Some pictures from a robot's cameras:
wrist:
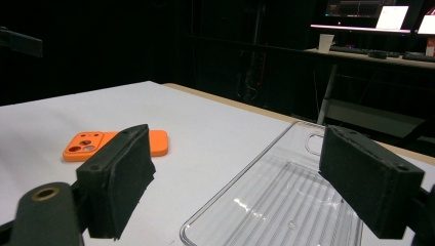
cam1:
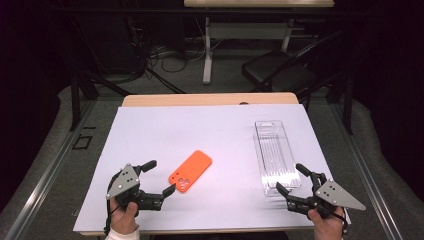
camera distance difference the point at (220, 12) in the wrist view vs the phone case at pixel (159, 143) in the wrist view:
50.6 inches
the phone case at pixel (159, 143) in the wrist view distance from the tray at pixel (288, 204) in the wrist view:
8.4 inches
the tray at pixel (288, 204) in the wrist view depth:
10.7 inches
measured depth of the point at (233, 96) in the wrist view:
71.8 inches
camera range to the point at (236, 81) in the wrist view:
69.8 inches
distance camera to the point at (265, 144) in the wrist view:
16.1 inches
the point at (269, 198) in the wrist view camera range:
11.0 inches
